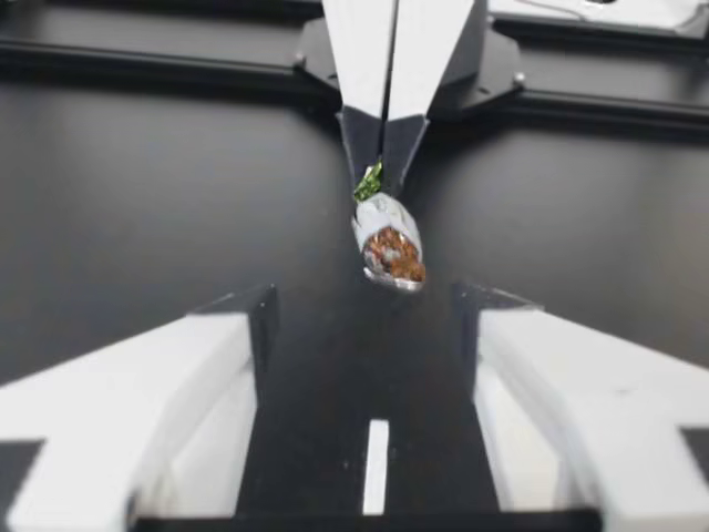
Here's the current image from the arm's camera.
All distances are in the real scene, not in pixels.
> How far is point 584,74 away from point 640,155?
Around 14 centimeters.
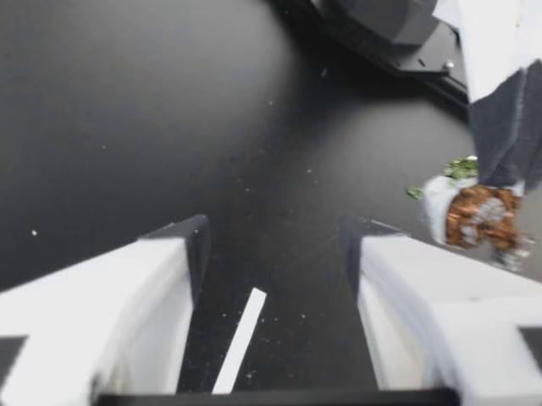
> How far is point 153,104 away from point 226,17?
Around 15 centimeters.
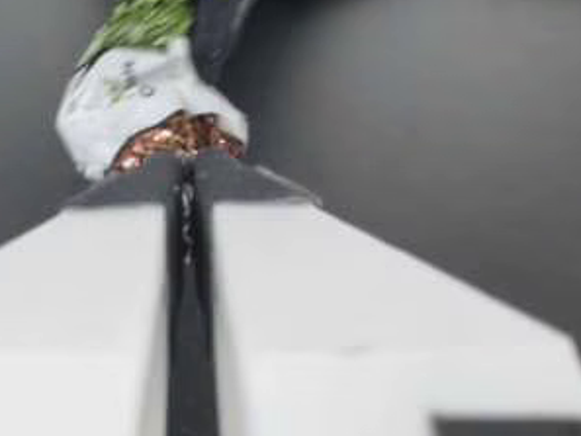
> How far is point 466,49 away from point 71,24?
Around 17 centimeters.
